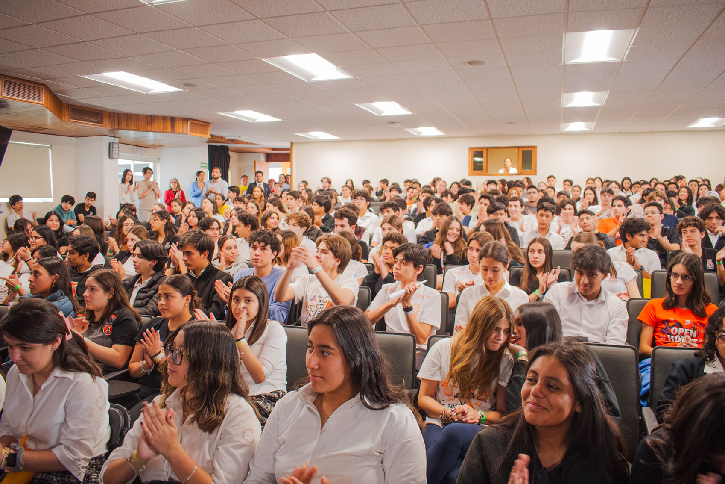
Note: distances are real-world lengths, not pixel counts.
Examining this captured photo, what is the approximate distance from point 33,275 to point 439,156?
11.3 meters

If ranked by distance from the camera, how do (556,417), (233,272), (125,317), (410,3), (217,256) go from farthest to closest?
(217,256), (233,272), (410,3), (125,317), (556,417)

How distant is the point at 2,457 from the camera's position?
1.85 meters

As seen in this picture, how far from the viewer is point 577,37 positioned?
15.0ft

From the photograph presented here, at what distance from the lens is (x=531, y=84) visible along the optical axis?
653cm

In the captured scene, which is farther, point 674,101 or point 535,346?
point 674,101

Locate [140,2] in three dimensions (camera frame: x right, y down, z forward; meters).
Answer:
(-1.73, -1.87, 3.78)

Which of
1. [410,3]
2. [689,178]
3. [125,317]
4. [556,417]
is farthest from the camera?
[689,178]

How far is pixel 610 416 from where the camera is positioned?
1456 mm

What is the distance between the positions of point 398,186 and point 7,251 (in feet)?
20.9

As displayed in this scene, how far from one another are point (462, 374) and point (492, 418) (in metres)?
0.21

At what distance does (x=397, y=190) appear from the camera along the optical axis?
30.3 ft

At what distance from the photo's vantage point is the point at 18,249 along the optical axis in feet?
15.8

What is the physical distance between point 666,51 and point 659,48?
0.54ft

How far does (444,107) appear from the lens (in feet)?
27.4

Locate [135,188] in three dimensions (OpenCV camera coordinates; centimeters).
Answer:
(-521, -122, 1117)

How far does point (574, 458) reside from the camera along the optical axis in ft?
4.49

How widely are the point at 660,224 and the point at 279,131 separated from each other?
29.3 feet

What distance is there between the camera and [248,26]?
429 cm

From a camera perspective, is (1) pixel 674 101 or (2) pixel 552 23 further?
(1) pixel 674 101

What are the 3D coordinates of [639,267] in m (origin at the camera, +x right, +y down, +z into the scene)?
(2.48, 0.23, 4.27)

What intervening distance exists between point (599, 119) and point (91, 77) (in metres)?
9.01
